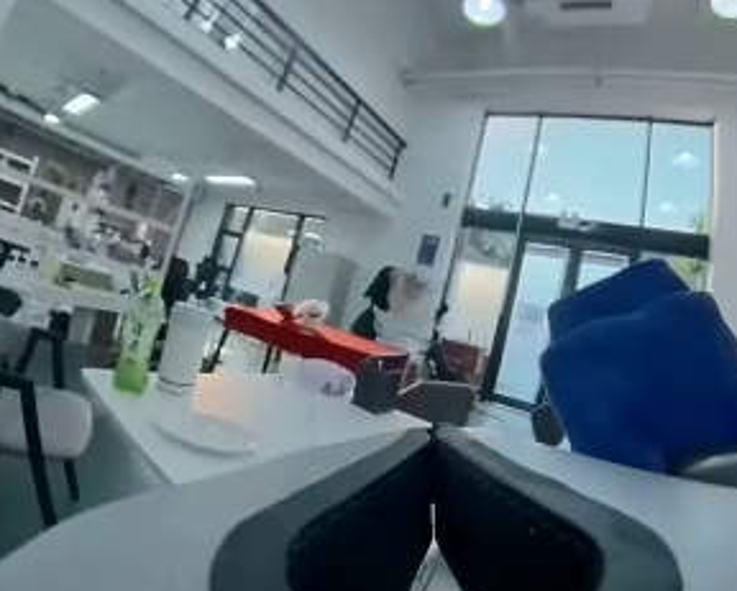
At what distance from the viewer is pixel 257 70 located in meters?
3.769

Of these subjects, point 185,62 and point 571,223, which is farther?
point 571,223

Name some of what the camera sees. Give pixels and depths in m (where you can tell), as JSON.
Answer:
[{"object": "plate", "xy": [206, 436], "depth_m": 0.619}, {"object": "blue cloth", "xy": [661, 379]}]

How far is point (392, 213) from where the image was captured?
19.685 feet

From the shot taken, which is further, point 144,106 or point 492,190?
point 492,190

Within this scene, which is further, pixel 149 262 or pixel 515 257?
pixel 515 257

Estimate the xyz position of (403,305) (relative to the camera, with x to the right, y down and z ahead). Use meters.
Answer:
(0.485, 0.151, 5.500)

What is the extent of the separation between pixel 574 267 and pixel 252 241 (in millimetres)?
6110

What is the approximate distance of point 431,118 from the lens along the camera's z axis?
6.003 m

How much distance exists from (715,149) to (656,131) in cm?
86.9

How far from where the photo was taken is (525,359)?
491.9cm

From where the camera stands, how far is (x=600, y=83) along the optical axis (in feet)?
14.359

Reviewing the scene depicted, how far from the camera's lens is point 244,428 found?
0.688 metres

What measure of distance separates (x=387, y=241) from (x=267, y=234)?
2929 mm

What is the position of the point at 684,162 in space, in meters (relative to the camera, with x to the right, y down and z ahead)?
(4.210, -1.688, 3.979)

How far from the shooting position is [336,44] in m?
4.576

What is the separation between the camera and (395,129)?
19.539ft

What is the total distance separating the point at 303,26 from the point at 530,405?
18.475 feet
